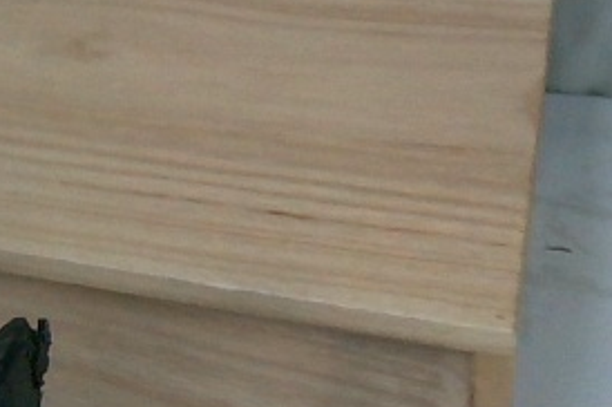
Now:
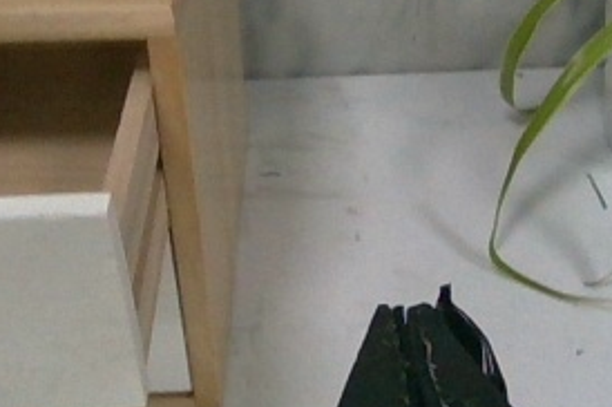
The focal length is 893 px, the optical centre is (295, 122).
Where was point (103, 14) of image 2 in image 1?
[422, 323]
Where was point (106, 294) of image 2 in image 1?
out of view
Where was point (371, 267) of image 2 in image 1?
out of view
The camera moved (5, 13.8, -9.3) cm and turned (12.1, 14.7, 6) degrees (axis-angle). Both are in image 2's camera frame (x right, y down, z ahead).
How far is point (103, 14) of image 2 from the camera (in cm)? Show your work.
Match in image 1: (422, 323)
Lens distortion: small
With the camera's turn undone = (422, 323) rotated by (-12.1, -14.7, -6) degrees = (224, 529)
Parallax in y = 529 − 14 = 515 px
Pixels from centre = 529 − 122 = 407 px
Depth = (focal length × move down − pixels from centre × move ahead) / parallax = (893 × 13.8 − 407 × (-9.3)) / 515 = (12323.4 − (-3785.1)) / 515 = 16108.5 / 515 = 31.3 cm
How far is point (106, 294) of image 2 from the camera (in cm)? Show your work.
Match in image 1: out of view, so can't triangulate
Depth ≈ 25.1 cm
